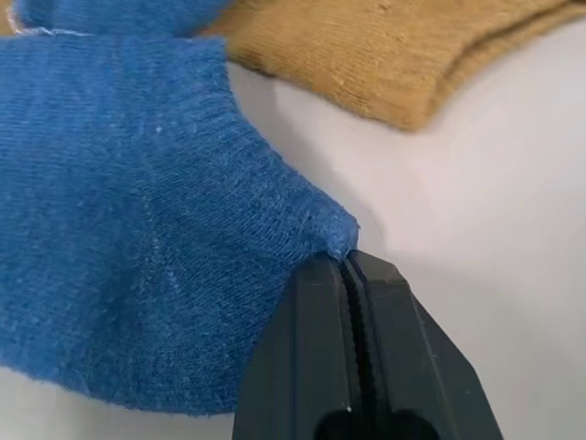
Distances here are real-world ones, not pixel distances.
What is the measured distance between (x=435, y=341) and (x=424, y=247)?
3.4 cm

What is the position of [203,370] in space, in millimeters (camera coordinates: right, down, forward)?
(-17, 28, 90)

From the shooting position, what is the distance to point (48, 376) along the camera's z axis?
91 millimetres

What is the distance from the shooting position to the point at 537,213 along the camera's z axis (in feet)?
0.33

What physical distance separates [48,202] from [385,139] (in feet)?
0.25

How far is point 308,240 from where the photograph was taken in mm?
96

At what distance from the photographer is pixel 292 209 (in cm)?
10.0

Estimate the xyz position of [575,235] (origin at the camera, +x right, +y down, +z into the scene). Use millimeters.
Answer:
(57, 3, 98)

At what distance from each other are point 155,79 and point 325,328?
7.6 centimetres

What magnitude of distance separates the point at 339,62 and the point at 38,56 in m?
0.07

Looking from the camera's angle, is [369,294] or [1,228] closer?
[369,294]

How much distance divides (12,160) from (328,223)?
7.4cm

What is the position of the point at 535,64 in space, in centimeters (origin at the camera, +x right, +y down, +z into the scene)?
(5.9, -3.8, 11.8)

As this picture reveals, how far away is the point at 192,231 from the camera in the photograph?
10.2cm

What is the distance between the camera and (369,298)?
76 millimetres

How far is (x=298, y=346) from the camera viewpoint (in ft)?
0.22

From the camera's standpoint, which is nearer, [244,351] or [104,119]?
[244,351]

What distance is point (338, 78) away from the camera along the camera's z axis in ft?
0.39

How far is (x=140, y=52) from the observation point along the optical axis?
0.386ft

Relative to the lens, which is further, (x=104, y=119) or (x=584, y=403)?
(x=104, y=119)

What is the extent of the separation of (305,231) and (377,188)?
0.069ft
